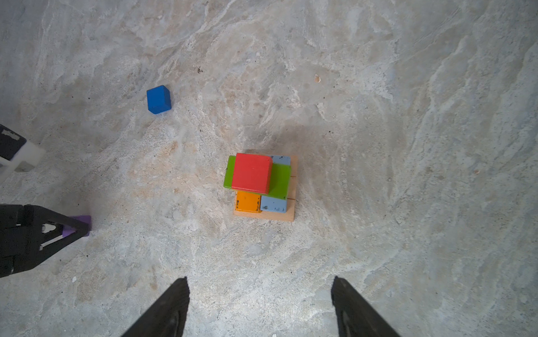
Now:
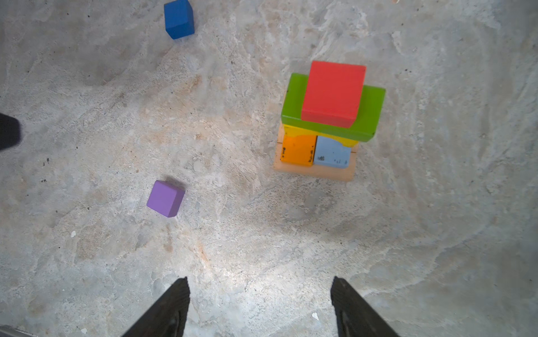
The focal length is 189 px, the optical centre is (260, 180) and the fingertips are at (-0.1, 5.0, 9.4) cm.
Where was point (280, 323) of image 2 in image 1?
out of view
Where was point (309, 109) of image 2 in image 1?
[236, 186]
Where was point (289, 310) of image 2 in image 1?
[253, 334]
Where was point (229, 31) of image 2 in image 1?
[197, 106]
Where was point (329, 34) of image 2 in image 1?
[272, 106]
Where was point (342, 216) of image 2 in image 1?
[290, 250]
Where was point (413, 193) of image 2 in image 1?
[342, 227]
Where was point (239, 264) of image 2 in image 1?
[212, 296]
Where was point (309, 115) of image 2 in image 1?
[238, 189]
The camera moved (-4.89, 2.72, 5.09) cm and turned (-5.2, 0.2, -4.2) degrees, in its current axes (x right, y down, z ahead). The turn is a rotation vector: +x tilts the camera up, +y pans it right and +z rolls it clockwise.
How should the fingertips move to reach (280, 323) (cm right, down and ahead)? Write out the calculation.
In image 1: out of view, so can't triangulate
Estimated depth ≈ 18.9 cm
Right of the camera ≈ 2.1 cm
Down from the camera ≈ 13.3 cm
From the fingertips = (right, down, depth) - fingertips = (2.1, 13.3, 18.9) - (-0.1, 5.0, 9.4) = (2.2, 8.3, 9.5) cm
Between the fingers? no
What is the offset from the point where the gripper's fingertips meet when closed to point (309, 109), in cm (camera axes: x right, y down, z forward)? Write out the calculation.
In image 1: (236, 186)
Lens distortion: small
Corrected for the turn = (236, 186) rotated by (5.2, -0.2, 4.2) degrees = (236, 167)
Shift in x = 236 - 309 = -73 px
Pixels from centre = 236 - 260 = -24 px
Depth = (focal length × move right - pixels from centre × move ahead) / shift = (189 × (-4.89) - (-24) × 5.09) / (-73) = (-924.21 - (-122.16)) / (-73) = -802.05 / (-73) = 11.0 cm
Right of the camera ≈ 2.9 cm
Down from the camera ≈ -3.9 cm
From the fingertips = (right, down, depth) - fingertips = (2.9, -3.9, 11.0) - (-0.1, 5.0, 9.4) = (3.0, -8.9, 1.6) cm
Between the fingers? no
